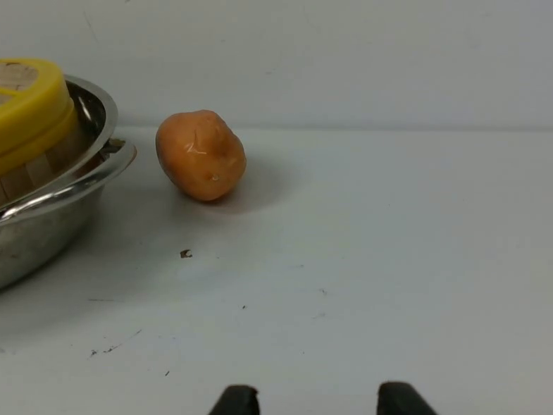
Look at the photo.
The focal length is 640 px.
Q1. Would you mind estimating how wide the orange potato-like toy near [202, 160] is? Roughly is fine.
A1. 7cm

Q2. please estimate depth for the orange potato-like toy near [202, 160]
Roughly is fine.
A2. 44cm

